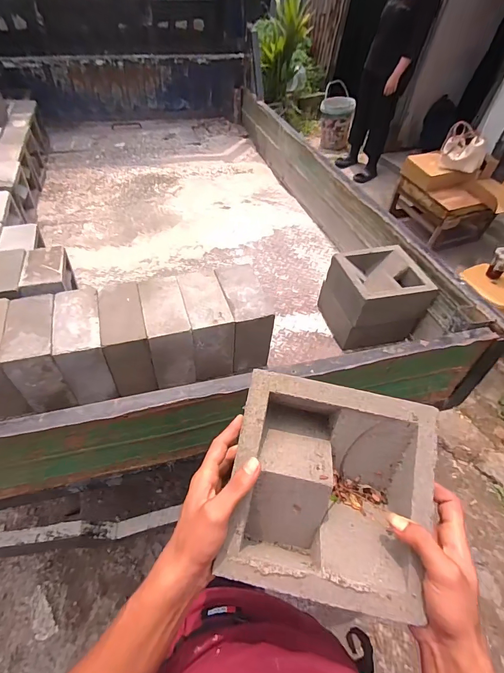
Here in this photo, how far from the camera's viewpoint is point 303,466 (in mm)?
365

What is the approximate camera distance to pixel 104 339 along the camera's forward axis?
2.463 ft

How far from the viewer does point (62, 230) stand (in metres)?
1.39

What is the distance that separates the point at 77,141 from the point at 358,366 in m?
2.04

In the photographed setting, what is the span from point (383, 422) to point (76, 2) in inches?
89.55

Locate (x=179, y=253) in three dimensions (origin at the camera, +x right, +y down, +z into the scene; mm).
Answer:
(-285, -315, 1366)

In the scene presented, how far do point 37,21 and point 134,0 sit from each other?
1.535 ft

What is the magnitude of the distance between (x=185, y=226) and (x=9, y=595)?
1484 mm

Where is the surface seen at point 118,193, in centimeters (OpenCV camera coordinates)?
(-62.1, -65.3, 162.5)

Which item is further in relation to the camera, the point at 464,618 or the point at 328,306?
the point at 328,306

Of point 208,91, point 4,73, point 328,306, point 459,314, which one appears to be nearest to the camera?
point 459,314

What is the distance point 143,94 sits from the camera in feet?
6.71

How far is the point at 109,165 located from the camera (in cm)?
180.2

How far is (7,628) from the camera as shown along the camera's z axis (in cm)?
107.1

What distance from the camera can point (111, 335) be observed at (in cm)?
76.1

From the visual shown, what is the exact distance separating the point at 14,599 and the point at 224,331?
121.0cm

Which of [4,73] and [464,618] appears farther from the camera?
[4,73]

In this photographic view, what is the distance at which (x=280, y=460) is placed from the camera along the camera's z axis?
0.37 m

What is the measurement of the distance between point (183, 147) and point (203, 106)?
37.5 centimetres

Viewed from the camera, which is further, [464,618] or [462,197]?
[462,197]

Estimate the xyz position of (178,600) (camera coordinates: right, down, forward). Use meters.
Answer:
(-0.068, 0.242, 0.312)

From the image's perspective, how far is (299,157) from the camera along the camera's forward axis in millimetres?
1561

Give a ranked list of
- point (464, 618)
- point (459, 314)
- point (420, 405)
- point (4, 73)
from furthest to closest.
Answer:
point (4, 73), point (459, 314), point (420, 405), point (464, 618)
